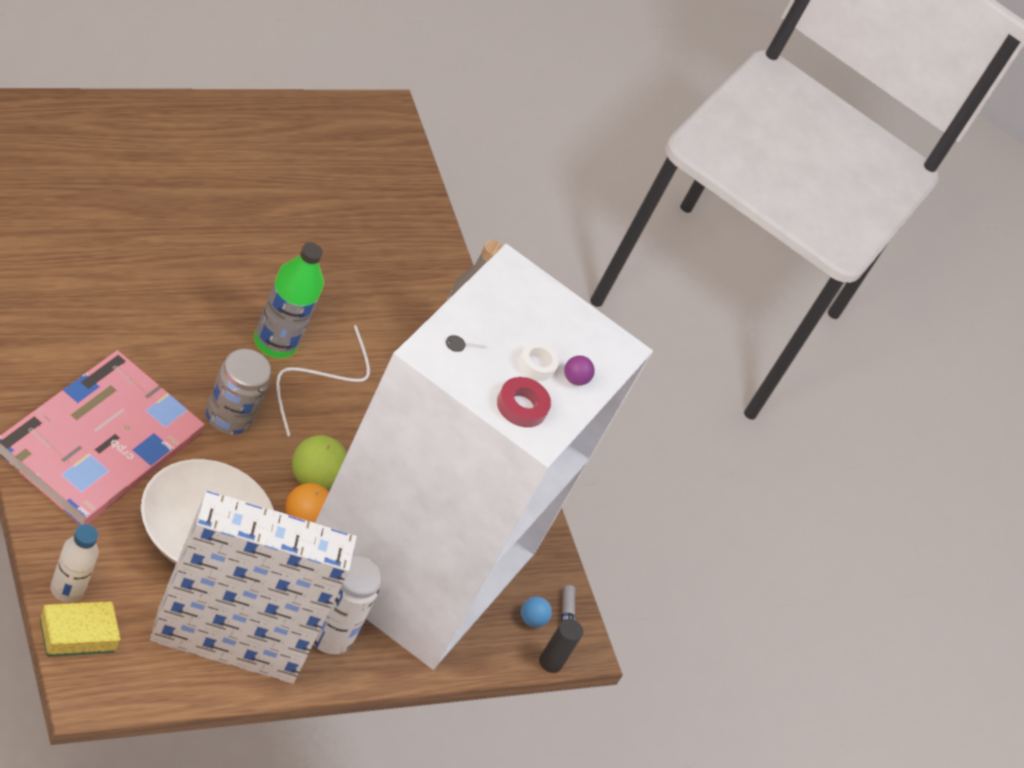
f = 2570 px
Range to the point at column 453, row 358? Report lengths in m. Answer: I'd say 3.23 m.
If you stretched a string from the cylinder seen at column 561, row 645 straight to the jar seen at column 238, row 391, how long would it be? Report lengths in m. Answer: I'd say 0.57 m.
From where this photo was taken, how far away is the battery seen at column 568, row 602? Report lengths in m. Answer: Somewhere near 3.65 m.
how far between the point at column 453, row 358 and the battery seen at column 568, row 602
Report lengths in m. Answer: Best guess: 0.56 m.
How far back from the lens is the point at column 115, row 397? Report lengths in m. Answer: Estimated at 3.60 m.
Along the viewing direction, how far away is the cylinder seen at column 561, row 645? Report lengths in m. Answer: Around 3.53 m.
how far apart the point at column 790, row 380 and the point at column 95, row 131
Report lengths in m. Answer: Roughly 1.77 m in a straight line.
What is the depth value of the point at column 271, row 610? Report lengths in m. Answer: Looks like 3.32 m.
